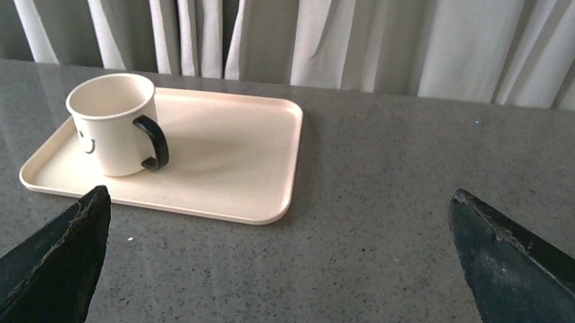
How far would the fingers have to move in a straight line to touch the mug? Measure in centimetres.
The fingertips are 35.3 cm from the mug.
